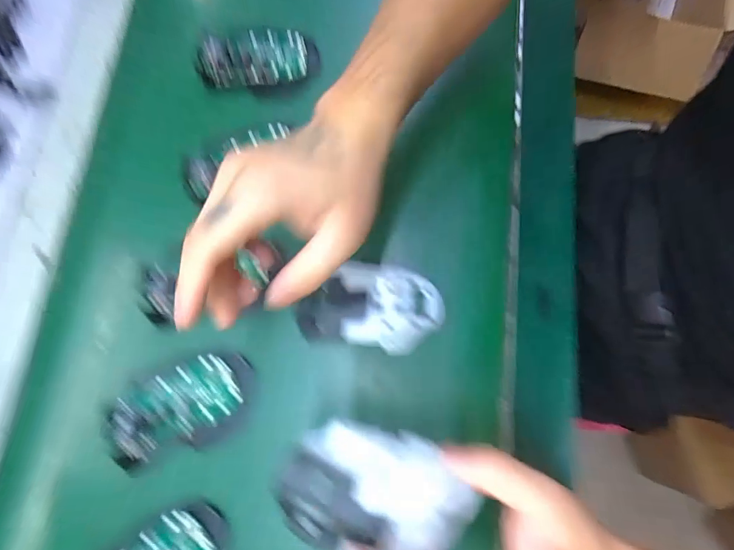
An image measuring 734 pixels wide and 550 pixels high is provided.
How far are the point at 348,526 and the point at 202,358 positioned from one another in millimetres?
175

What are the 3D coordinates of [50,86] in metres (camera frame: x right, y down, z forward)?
(-0.311, -0.185, 0.372)

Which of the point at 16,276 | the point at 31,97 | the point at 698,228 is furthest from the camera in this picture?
the point at 31,97

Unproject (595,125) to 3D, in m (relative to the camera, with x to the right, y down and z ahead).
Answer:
(0.717, -0.468, 1.187)

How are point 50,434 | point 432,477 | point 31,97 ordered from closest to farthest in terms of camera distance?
1. point 432,477
2. point 50,434
3. point 31,97

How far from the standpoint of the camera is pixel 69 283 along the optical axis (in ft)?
1.10

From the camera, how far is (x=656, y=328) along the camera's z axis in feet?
0.99

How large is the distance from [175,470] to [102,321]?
0.465 feet

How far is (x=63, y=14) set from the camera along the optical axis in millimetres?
386

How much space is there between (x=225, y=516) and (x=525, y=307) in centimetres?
28.8

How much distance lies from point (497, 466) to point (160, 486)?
246mm

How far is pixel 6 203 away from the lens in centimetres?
34.8

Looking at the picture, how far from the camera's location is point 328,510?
0.638 feet

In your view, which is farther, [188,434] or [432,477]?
[188,434]

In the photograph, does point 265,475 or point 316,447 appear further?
point 265,475

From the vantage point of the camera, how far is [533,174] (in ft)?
1.13

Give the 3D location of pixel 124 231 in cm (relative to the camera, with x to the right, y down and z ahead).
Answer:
(-21.4, -3.8, 33.5)

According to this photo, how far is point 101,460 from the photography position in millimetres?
290

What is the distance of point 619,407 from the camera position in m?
0.36

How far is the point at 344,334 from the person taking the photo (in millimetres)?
284

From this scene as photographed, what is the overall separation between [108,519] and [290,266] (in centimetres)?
24.6

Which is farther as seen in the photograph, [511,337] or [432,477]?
[511,337]

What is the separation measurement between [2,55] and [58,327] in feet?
0.93
